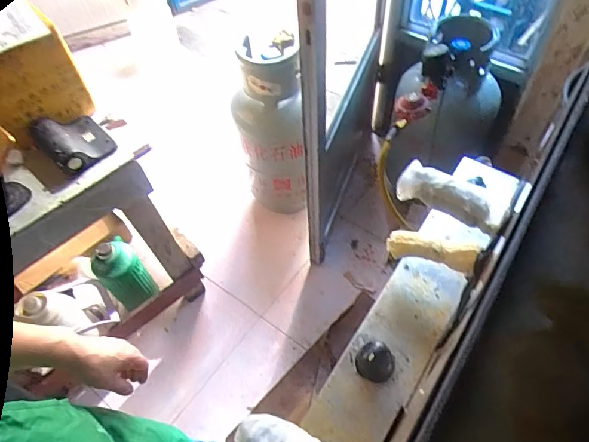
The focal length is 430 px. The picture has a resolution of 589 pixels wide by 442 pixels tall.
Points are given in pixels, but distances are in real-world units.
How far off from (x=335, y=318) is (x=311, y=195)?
445 mm

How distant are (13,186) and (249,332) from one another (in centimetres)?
85.6

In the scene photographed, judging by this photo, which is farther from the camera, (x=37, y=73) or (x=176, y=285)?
(x=176, y=285)

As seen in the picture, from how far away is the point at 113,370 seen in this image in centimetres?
57.5

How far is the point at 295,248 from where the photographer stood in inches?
65.00

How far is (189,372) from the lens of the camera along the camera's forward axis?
139.9 centimetres

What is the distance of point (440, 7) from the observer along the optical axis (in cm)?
216.6

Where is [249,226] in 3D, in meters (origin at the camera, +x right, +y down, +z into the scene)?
(-0.183, 0.021, 1.772)

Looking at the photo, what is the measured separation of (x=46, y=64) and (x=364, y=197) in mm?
1148

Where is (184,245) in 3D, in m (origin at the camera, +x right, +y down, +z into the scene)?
(-0.356, 0.080, 1.395)

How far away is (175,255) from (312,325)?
531 millimetres

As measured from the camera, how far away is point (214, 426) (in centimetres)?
128.6

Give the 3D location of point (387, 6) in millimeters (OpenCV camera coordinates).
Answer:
(335, -769, 1539)

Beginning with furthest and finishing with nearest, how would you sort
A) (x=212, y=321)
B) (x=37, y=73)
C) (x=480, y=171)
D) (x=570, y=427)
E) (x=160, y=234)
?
1. (x=212, y=321)
2. (x=160, y=234)
3. (x=37, y=73)
4. (x=480, y=171)
5. (x=570, y=427)

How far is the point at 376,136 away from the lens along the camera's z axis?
2.076 m

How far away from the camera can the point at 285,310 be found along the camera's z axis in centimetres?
153.1

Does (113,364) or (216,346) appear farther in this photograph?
(216,346)

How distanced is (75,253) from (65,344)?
1.108 meters

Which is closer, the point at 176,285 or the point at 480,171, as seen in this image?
the point at 480,171

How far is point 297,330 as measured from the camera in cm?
148.7

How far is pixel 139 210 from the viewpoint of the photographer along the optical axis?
1.100 m

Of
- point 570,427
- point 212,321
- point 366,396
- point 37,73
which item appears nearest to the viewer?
point 570,427

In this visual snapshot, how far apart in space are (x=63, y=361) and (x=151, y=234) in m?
0.658
